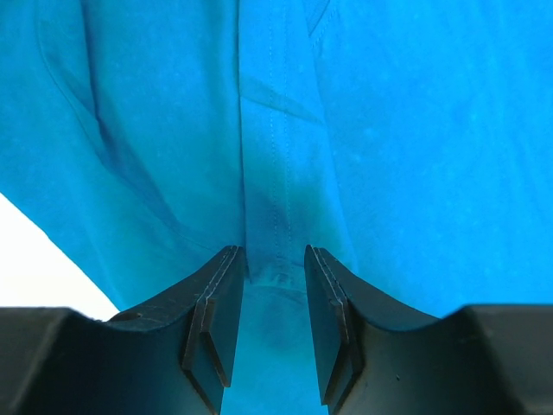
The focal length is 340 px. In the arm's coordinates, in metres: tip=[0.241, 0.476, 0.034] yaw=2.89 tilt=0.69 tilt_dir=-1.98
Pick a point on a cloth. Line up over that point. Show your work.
Cloth: at (375, 133)
Where the gripper would land: (264, 239)
Gap right in the image ~ 0.057 m
Gap up in the image ~ 0.050 m
Image right, in the arm's axes = (cos(yaw), sin(yaw)) = (cos(2.89), sin(2.89)) = (-0.969, 0.249)
Image up, in the arm's axes = (-sin(yaw), cos(yaw)) = (-0.249, -0.969)
Move = gap right * image right + gap up * image up = 0.057 * (-0.969, 0.249) + 0.050 * (-0.249, -0.969) = (-0.068, -0.034) m
Goal = tip + move = (0.241, 0.476) + (-0.068, -0.034) = (0.173, 0.442) m
Length of the move = sqrt((-0.068)**2 + (-0.034)**2) = 0.076 m
Already lined up (within 0.02 m)? 0.076 >= 0.02, so no
